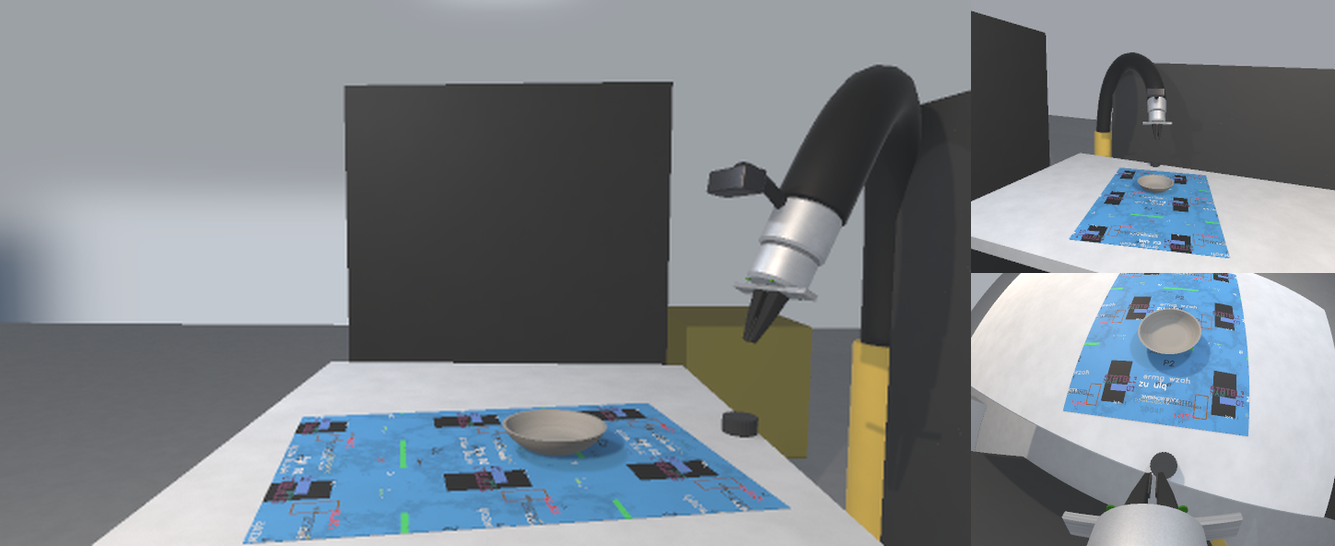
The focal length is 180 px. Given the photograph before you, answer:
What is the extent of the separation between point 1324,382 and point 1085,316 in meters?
0.49

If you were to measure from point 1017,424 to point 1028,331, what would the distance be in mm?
938

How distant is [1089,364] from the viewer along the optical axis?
0.916 ft

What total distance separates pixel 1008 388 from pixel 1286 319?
0.61m

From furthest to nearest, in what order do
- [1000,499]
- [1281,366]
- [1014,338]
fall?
1. [1000,499]
2. [1014,338]
3. [1281,366]

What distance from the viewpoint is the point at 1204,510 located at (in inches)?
28.92

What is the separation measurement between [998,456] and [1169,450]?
0.99 metres

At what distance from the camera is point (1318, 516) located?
6.57 inches

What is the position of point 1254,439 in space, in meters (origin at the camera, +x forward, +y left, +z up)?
(0.220, -0.141, -0.040)

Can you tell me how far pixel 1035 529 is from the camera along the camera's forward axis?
345 mm

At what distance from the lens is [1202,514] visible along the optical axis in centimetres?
73.0

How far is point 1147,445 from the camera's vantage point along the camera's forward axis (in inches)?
9.20

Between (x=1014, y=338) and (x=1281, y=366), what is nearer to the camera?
(x=1281, y=366)

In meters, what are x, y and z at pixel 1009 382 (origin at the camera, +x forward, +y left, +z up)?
(0.300, 0.312, 0.066)

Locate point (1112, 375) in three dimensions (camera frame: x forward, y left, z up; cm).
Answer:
(26.8, 6.2, 5.2)

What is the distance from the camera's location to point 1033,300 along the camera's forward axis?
379mm

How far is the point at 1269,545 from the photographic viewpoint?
62.0 cm

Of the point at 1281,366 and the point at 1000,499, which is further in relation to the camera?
the point at 1000,499

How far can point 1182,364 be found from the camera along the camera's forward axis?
260 millimetres

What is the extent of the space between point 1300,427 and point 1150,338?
0.922ft

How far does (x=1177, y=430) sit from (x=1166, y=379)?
75 mm

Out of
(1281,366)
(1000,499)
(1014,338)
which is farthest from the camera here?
(1000,499)
